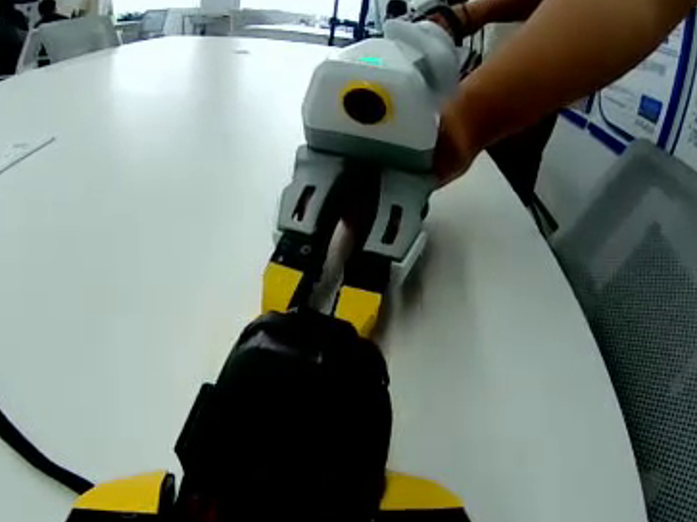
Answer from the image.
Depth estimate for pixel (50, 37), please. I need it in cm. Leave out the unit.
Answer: 99.6
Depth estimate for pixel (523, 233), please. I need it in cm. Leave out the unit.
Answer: 39.0
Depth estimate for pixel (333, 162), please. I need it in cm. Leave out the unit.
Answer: 24.6
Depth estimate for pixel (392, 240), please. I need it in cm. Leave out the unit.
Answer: 22.5
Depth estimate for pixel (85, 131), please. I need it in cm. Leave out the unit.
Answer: 42.2
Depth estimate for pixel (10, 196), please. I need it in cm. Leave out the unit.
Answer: 27.6
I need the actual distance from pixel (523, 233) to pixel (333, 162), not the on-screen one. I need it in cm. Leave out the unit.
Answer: 24.0
